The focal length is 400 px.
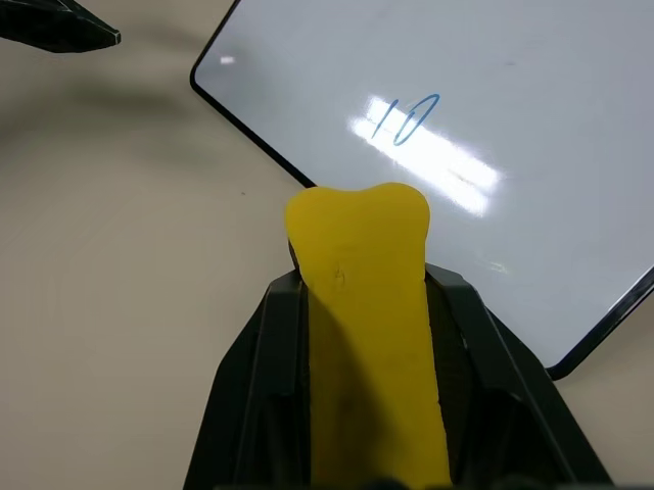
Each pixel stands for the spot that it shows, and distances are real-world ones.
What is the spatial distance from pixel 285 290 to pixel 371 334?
2.0cm

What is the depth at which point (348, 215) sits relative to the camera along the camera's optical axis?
0.312 feet

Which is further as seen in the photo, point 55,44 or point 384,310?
point 55,44

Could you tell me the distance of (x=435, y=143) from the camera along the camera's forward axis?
19.1 centimetres

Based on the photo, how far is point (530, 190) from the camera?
6.70 inches

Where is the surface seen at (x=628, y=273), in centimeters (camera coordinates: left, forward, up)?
(-11.7, 15.1, -1.1)

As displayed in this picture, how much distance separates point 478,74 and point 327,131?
0.260ft

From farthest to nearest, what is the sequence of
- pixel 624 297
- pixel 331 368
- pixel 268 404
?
1. pixel 624 297
2. pixel 331 368
3. pixel 268 404

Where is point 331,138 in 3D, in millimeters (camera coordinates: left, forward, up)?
(-5, 217, 57)

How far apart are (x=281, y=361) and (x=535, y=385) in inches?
1.59

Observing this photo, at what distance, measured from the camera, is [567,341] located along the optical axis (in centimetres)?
15.7

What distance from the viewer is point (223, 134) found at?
9.81 inches

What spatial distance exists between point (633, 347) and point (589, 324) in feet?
0.054

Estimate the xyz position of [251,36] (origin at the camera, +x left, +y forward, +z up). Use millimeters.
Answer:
(44, 252, 132)

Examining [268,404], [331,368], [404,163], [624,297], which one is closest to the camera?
[268,404]

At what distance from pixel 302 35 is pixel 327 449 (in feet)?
0.744

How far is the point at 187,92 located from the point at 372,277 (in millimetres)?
234

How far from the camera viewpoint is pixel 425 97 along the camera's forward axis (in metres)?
0.197

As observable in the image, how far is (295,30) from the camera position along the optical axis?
23.7 centimetres

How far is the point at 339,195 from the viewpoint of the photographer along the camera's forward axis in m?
0.097

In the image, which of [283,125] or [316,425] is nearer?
[316,425]

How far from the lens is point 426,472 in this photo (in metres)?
0.073
